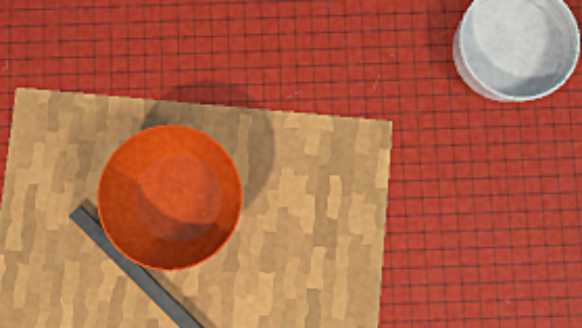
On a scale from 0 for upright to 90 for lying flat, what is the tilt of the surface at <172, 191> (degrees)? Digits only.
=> 90
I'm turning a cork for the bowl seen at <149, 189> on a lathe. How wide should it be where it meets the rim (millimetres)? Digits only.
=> 92
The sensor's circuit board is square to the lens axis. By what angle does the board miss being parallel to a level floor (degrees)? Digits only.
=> 4
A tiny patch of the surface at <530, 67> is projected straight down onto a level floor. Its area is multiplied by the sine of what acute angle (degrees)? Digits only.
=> 90
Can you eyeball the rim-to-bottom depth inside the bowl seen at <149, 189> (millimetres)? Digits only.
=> 35
